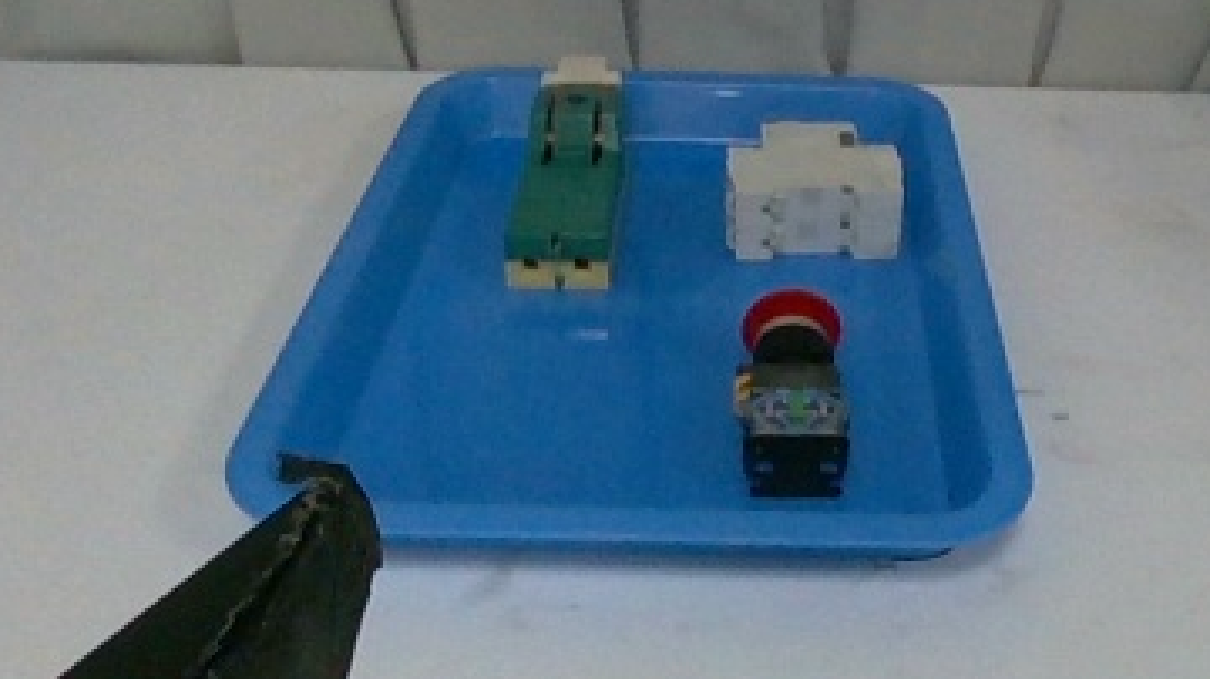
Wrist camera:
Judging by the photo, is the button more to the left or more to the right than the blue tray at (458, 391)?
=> right
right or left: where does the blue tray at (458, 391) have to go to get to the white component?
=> right
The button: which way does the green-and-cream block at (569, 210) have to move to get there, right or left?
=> right
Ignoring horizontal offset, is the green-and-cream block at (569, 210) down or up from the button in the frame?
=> up
